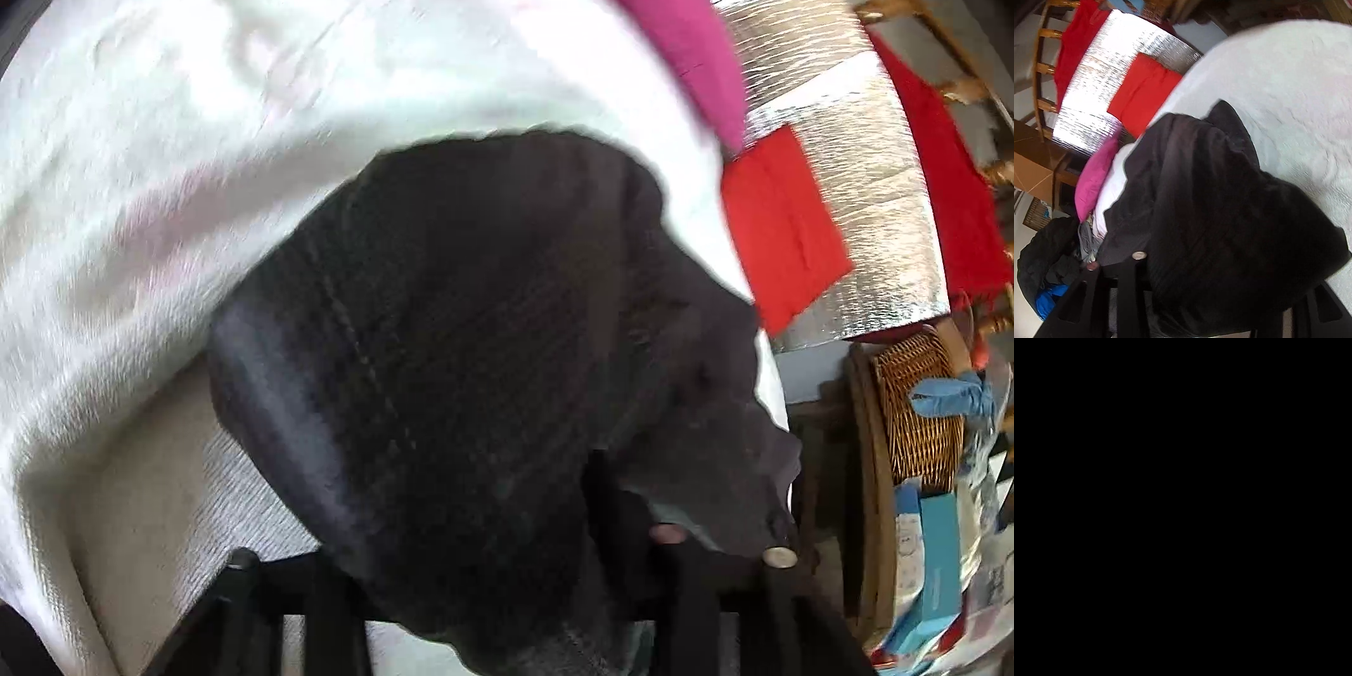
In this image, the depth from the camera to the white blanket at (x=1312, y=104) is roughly 11 centimetres.
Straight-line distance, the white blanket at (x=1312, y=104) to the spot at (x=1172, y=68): 89 centimetres.
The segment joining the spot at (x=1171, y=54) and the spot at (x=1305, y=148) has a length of 92 centimetres.
